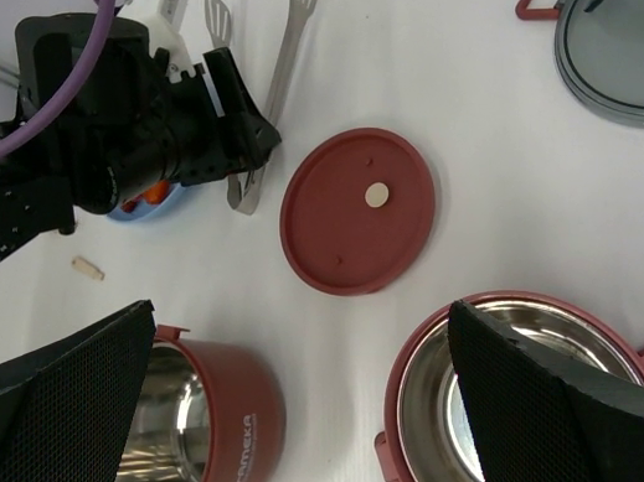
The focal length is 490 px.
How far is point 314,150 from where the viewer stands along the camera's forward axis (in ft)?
1.468

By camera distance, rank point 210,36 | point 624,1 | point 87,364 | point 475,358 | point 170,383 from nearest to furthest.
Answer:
point 87,364, point 475,358, point 624,1, point 170,383, point 210,36

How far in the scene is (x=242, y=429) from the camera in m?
0.349

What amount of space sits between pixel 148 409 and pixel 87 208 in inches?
7.92

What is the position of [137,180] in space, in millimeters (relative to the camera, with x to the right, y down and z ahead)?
(-127, -42, 330)

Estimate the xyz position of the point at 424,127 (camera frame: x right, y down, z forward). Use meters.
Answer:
(0.086, -0.095, 0.406)

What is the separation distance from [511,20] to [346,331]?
28.3 centimetres

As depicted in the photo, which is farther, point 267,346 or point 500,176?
point 267,346

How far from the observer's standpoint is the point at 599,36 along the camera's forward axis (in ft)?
1.104

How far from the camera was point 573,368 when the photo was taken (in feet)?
0.313

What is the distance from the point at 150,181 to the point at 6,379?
27.6cm

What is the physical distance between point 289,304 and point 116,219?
0.260 m

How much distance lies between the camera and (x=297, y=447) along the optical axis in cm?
39.6

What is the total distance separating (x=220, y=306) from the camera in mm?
477

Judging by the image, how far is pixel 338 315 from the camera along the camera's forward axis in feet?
1.334

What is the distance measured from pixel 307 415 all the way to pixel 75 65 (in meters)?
0.304

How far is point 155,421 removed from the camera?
1.390 ft

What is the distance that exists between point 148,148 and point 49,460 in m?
0.274

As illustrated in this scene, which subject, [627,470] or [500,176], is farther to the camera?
[500,176]

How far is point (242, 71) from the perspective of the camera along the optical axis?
0.545 m

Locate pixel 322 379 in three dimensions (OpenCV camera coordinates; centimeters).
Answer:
(0.0, 11.4, 40.0)

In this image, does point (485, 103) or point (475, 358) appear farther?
point (485, 103)

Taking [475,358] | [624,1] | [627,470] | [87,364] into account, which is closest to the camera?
[627,470]
